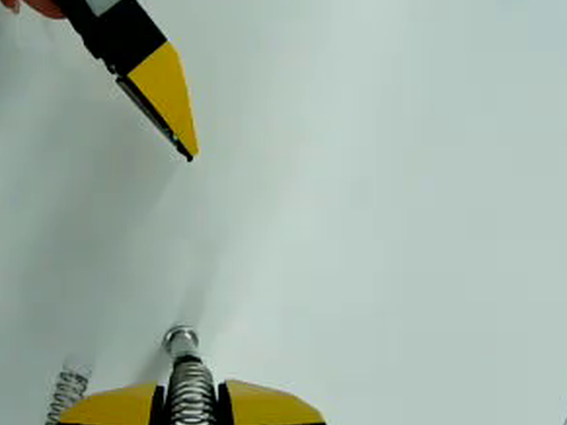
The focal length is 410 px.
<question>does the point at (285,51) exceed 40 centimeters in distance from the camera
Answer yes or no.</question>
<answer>no</answer>
